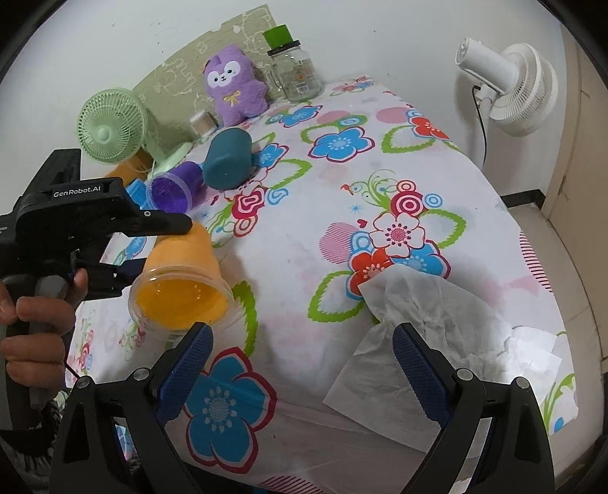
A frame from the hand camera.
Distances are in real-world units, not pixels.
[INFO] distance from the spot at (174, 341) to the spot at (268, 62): 64.8 centimeters.
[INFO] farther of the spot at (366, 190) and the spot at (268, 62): The spot at (268, 62).
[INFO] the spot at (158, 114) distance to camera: 52.0 centimeters.
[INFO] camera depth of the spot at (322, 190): 21.7 centimeters.
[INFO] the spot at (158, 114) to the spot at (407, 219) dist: 76.2 centimeters.
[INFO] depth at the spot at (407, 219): 16.2 centimeters.
